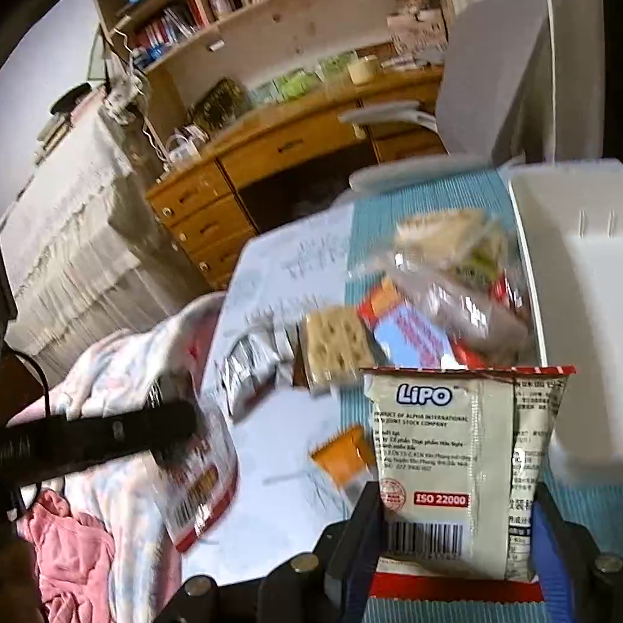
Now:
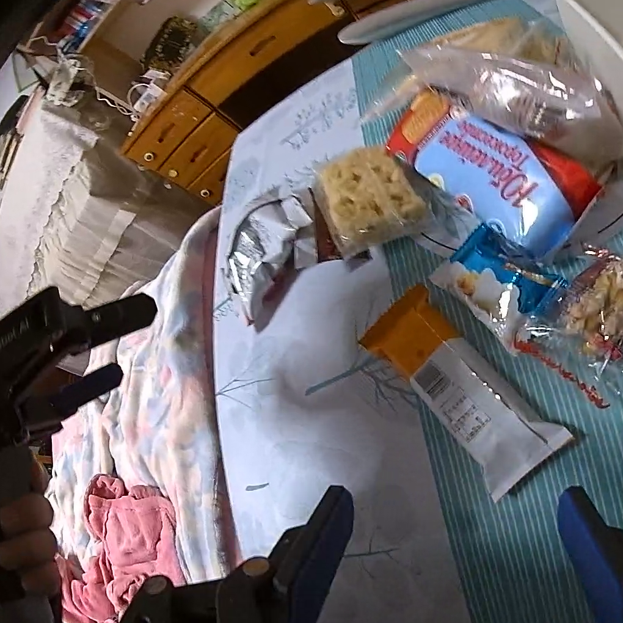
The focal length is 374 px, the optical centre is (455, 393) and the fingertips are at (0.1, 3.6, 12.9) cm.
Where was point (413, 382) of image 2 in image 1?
[342, 492]
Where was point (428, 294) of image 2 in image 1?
[363, 431]
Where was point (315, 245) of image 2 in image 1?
[292, 373]
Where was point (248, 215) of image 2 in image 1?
[248, 333]
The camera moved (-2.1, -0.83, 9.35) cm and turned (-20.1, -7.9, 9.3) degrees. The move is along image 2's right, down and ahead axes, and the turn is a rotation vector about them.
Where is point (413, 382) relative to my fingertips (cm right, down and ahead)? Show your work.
In image 1: (342, 492)
Lens distortion: too large to triangulate
Estimated depth ≈ 21.4 cm
Right of the camera = (x - centre x) × depth / focal length = (413 - 455) × 21.4 / 374 = -2.4 cm
Down from the camera = (y - centre y) × depth / focal length = (382 - 393) × 21.4 / 374 = -0.6 cm
From the fingertips = (right, down, depth) - fingertips = (-2.4, -0.6, 21.4) - (0.1, 3.6, 12.9) = (-2.5, -4.2, 8.5) cm
Between the fingers? no
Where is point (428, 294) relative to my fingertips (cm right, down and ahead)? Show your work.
In image 1: (363, 431)
Lens distortion: too large to triangulate
Estimated depth ≈ 22.8 cm
Right of the camera ≈ -1.7 cm
Down from the camera ≈ -6.2 cm
From the fingertips = (right, down, depth) - fingertips = (-1.7, -6.2, 22.8) - (0.1, 3.6, 12.9) = (-1.8, -9.8, 9.9) cm
Between the fingers? no
